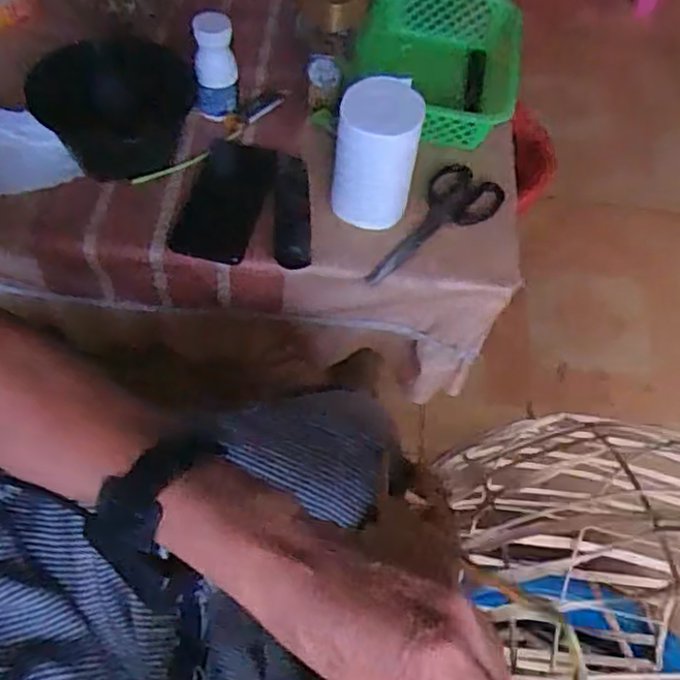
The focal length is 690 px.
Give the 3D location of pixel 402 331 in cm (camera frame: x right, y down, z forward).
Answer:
(6.9, -1.0, 76.0)

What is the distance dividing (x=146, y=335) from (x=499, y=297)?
406 mm

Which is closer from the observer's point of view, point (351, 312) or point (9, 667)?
point (9, 667)

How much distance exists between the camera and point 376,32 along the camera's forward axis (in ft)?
3.05

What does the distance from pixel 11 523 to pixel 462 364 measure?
0.48 meters

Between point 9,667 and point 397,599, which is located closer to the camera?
point 397,599

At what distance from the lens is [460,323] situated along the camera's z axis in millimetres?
738

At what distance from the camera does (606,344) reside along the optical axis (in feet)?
4.06

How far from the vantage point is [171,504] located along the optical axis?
355 millimetres

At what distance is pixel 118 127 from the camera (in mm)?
805

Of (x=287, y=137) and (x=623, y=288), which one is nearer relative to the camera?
(x=287, y=137)

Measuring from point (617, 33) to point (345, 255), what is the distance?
1.16 m

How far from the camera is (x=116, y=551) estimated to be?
396mm

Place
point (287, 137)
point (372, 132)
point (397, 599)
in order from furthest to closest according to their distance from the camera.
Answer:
point (287, 137) → point (372, 132) → point (397, 599)

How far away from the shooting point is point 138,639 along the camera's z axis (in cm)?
48.7

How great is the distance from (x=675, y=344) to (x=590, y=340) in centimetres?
14.1

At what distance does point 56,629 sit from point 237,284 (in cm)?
36.9

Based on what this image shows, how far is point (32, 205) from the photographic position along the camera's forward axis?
0.70 m

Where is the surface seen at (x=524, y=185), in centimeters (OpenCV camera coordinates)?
(27.4, -22.9, 102.6)

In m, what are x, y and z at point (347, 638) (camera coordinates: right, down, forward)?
(0.004, 0.142, 0.330)

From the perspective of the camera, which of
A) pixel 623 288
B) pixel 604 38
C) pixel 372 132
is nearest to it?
pixel 372 132

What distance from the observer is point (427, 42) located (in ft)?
3.03

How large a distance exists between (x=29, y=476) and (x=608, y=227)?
3.915ft
